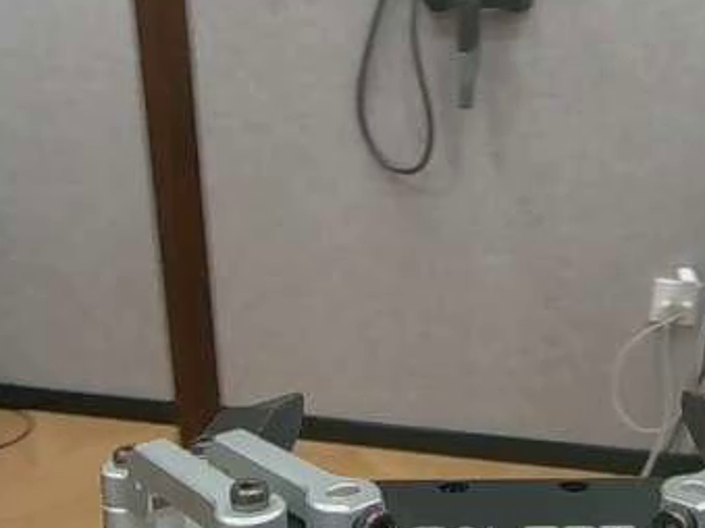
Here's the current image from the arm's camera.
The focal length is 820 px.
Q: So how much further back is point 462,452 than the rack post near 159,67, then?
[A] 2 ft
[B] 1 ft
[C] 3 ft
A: [C]
